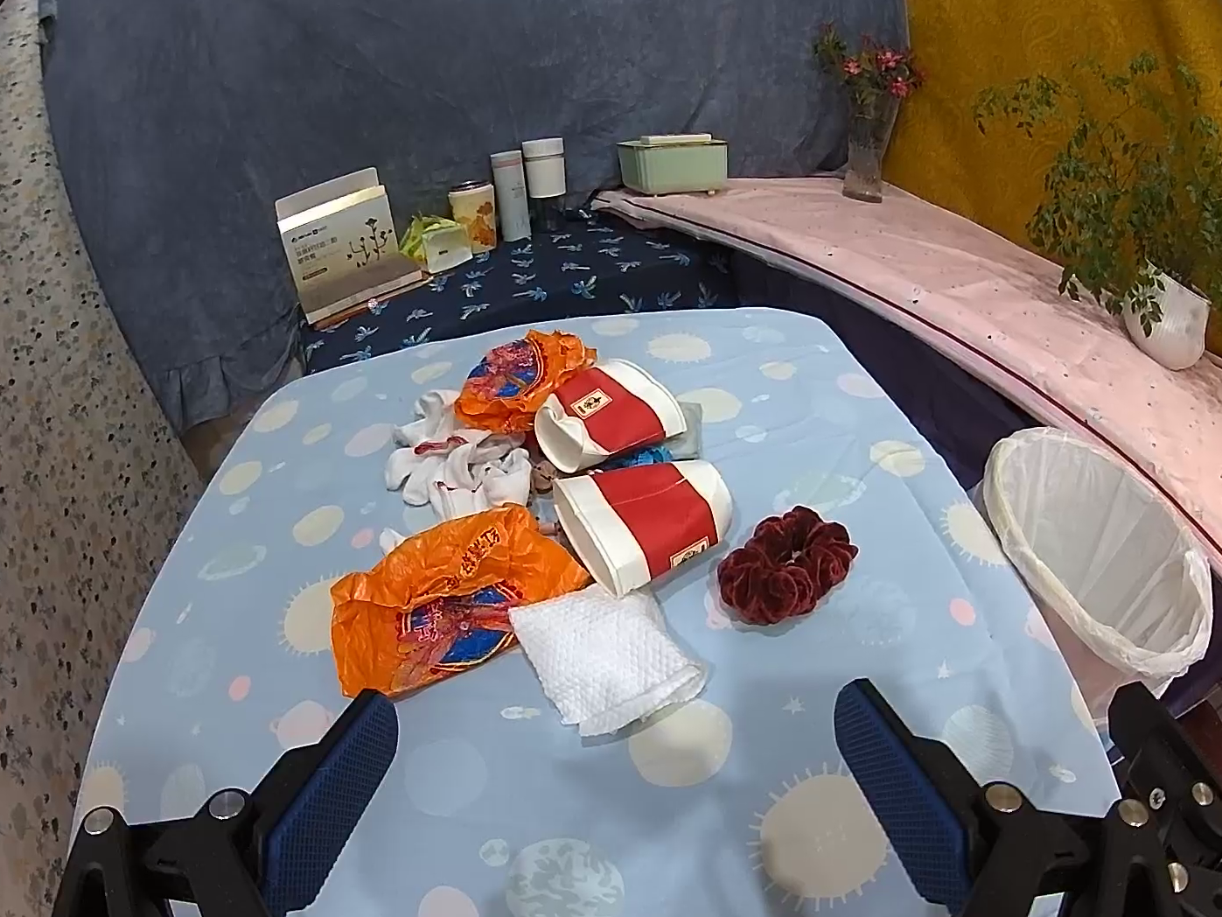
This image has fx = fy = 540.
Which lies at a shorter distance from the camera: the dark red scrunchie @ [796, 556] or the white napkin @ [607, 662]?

Closer: the white napkin

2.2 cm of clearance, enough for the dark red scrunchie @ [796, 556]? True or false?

false

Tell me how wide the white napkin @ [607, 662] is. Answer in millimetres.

Something like 67 mm.

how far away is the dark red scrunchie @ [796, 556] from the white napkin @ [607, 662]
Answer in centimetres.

Best guess: 12.6 cm.

